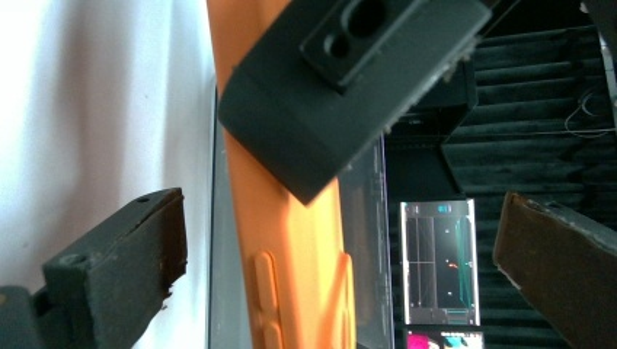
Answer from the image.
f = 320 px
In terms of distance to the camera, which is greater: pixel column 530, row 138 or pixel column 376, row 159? Pixel column 530, row 138
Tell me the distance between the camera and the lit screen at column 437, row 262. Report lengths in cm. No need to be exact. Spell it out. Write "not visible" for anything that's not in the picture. One hundred fifty-four centimetres
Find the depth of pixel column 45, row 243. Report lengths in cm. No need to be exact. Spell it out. Nine centimetres
